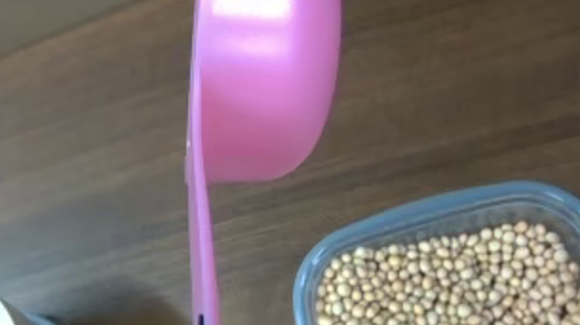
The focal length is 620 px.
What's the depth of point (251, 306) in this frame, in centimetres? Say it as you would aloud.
forty-two centimetres
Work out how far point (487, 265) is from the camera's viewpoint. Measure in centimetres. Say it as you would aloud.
thirty-six centimetres
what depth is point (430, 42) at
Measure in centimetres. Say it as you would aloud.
forty-six centimetres
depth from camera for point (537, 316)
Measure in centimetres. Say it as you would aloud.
thirty-four centimetres
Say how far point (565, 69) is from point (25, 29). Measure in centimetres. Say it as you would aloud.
forty-five centimetres
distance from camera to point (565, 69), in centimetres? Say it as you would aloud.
forty-three centimetres
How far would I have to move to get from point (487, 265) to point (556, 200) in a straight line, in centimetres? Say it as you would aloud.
six centimetres
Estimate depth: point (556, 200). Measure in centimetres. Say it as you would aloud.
thirty-two centimetres
